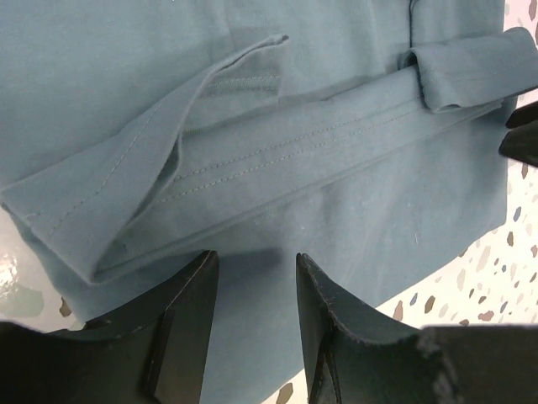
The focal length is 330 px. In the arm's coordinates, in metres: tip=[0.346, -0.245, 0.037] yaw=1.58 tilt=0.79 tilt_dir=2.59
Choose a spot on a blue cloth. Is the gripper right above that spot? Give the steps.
Blue cloth: at (261, 132)
Spot straight below the gripper: (247, 252)
Gap right in the image ≈ 0.008 m
Gap up in the image ≈ 0.056 m
Image right, in the arm's axes = (cos(yaw), sin(yaw)) = (cos(1.58), sin(1.58)) = (-0.009, 1.000)
Image up, in the arm's axes = (-sin(yaw), cos(yaw)) = (-1.000, -0.009)
Move = gap right × image right + gap up × image up = 0.008 × (-0.009, 1.000) + 0.056 × (-1.000, -0.009) = (-0.056, 0.007) m
Goal = tip + move = (0.346, -0.245) + (-0.056, 0.007) = (0.290, -0.238) m
Distance to move = √((-0.056)² + 0.007²) = 0.056 m
Lined up (within 0.02 m)? 0.056 ≥ 0.02, so no
